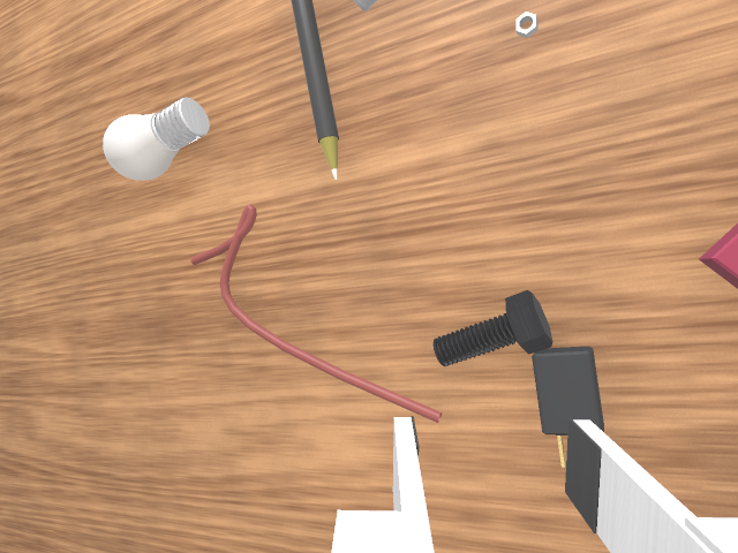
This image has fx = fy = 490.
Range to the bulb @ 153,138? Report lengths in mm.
311 millimeters

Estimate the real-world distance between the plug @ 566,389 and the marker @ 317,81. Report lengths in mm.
212 millimeters

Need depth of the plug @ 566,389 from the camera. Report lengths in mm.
220 millimeters

